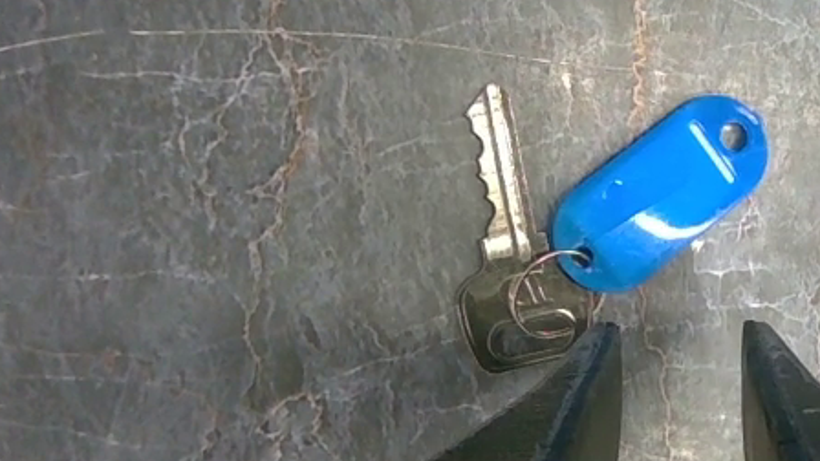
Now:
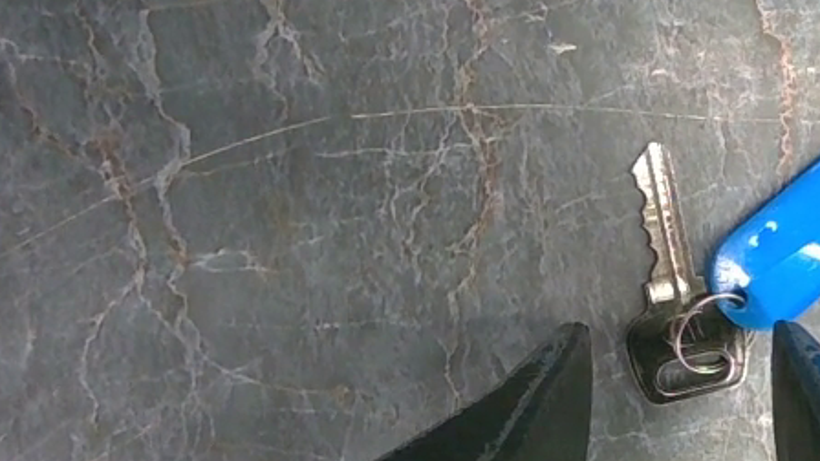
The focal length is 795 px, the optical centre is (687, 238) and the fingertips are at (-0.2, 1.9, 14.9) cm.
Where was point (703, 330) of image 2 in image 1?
[544, 291]
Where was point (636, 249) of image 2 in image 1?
[471, 201]
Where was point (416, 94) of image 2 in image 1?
[213, 12]
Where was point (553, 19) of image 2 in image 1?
out of view
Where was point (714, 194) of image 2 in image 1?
[560, 145]
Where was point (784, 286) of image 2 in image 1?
[634, 246]
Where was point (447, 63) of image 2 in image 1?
out of view
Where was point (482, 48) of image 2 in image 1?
out of view
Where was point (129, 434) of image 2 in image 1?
out of view
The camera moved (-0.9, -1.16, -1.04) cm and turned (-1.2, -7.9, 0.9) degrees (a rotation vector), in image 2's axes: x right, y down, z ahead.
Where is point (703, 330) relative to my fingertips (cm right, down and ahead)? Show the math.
Same point in image 1: (544, 291)
Lens distortion: small
With the camera's turn undone = (544, 291) rotated by (1.2, 7.9, -0.9) degrees = (656, 275)
Shift in y = 275 - 330 = -55 px
Pixels from centre = 275 - 238 = 37 px
Depth = (focal length * move down - pixels from centre * move ahead) / shift = (795 * (-1.16) - 37 * (-1.04)) / (-55) = (-922.2 - (-38.48)) / (-55) = -883.72 / (-55) = 16.1 cm
Right of the camera = (x - centre x) * depth / focal length = (703 - 687) * 16.1 / 795 = 0.3 cm
Down from the camera = (y - centre y) * depth / focal length = (330 - 238) * 16.1 / 795 = 1.9 cm
From the fingertips = (right, down, depth) - fingertips = (0.3, 1.9, 16.1) - (-0.2, 1.9, 14.9) = (0.5, 0.0, 1.2) cm
If I closed now, would that point be between the fingertips? maybe
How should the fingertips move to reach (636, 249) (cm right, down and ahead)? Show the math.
Same point in image 1: (471, 201)
Lens distortion: small
With the camera's turn undone = (471, 201) rotated by (1.2, 7.9, -0.9) degrees = (584, 188)
Shift in y = 188 - 249 = -61 px
Pixels from centre = 188 - 238 = -50 px
Depth = (focal length * move down - pixels from centre * move ahead) / shift = (795 * (-1.16) - (-50) * (-1.04)) / (-61) = (-922.2 - 52) / (-61) = -974.2 / (-61) = 16.0 cm
Right of the camera = (x - centre x) * depth / focal length = (636 - 687) * 16.0 / 795 = -1.0 cm
Down from the camera = (y - centre y) * depth / focal length = (249 - 238) * 16.0 / 795 = 0.2 cm
From the fingertips = (right, down, depth) - fingertips = (-1.0, 0.2, 16.0) - (-0.2, 1.9, 14.9) = (-0.8, -1.7, 1.1) cm
If I closed now, would that point be between the fingertips? no
